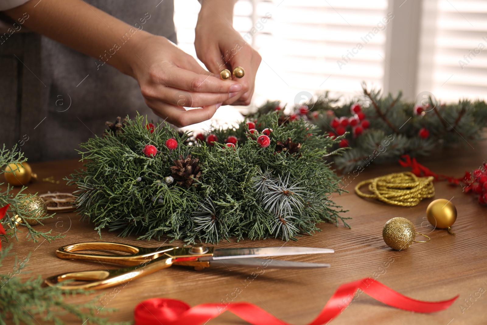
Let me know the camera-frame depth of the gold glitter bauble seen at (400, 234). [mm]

Around 540mm.

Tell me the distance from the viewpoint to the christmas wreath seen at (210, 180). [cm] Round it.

56cm.

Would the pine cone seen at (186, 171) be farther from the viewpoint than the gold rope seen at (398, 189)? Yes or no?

No.

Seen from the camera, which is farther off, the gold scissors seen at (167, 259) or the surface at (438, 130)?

Probably the surface at (438, 130).

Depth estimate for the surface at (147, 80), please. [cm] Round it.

It's roughly 68cm from the lens.

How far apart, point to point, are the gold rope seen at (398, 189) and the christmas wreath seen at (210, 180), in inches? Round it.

Around 10in, point to point.

